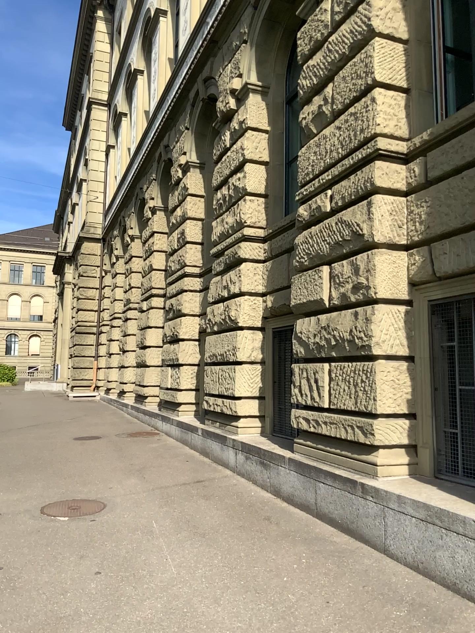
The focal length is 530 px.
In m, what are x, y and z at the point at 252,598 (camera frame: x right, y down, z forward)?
(0.10, 1.87, 3.43)

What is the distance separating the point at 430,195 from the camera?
454cm

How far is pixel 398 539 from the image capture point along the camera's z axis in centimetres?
397

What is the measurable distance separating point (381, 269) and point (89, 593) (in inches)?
137

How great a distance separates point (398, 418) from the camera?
15.3 feet

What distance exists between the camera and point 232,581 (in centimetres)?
367

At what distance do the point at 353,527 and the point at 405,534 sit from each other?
1.93 ft

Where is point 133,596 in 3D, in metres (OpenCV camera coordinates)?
(-0.67, 1.86, 3.43)

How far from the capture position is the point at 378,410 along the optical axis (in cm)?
473

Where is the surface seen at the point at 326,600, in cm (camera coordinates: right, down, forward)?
(59, 192, 349)

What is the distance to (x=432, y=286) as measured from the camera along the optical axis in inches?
180

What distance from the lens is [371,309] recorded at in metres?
4.86

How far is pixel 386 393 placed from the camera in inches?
186

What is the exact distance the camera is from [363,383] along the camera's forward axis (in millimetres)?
4812
